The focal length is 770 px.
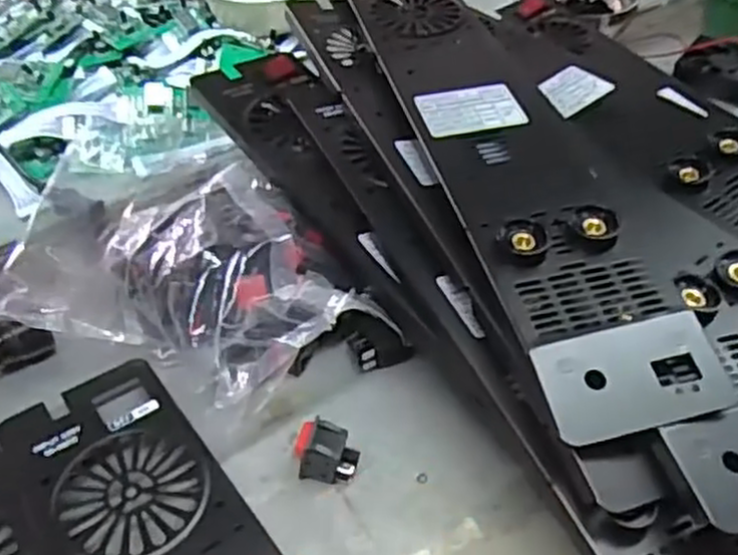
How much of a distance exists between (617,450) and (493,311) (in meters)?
0.097

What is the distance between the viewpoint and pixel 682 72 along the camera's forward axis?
0.766 m

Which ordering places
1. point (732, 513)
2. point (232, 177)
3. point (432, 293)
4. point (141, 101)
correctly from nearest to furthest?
point (732, 513) → point (432, 293) → point (232, 177) → point (141, 101)

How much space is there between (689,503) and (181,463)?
273mm

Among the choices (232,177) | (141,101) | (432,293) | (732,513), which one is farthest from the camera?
(141,101)

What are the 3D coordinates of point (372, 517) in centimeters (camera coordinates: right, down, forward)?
(0.2, 13.5, 43.8)

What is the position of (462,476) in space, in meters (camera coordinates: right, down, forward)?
(0.055, 0.116, 0.454)

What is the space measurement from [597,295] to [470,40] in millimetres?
285

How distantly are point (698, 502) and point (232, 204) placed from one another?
0.320 m

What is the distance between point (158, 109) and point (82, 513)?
0.394m

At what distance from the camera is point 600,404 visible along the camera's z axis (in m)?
0.384

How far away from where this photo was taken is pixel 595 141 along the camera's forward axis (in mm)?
563

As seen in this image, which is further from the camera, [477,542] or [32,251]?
[32,251]

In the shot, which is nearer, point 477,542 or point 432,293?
point 477,542

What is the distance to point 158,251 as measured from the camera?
1.628 ft

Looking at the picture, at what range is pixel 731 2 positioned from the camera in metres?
0.802

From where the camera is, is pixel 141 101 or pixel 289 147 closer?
pixel 289 147

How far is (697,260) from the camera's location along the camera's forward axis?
1.580 feet

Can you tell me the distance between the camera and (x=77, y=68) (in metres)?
0.738

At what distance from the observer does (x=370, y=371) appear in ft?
1.679

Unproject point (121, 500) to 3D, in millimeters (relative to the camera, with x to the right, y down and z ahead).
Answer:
(-137, 123, 430)

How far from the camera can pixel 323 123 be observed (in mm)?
569

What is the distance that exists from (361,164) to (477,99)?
98mm
